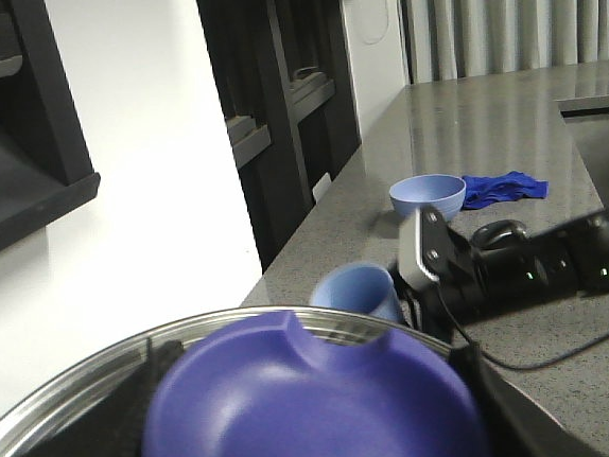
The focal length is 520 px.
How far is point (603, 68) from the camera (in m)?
2.094
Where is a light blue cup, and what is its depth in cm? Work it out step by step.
Pixel: (352, 291)
Edges: (321, 280), (396, 295)
Span in pixels = sqrt((396 - 321)**2 + (295 - 280)**2) = 76 px
Physical span ~ 7.7 cm
Distance from the camera = focal length * physical span / span in pixels = 520 * 7.7 / 76 = 52.7 cm
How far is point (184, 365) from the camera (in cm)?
8.7
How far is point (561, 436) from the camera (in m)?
0.074
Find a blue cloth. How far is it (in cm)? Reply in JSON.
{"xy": [505, 189], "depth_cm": 105.5}
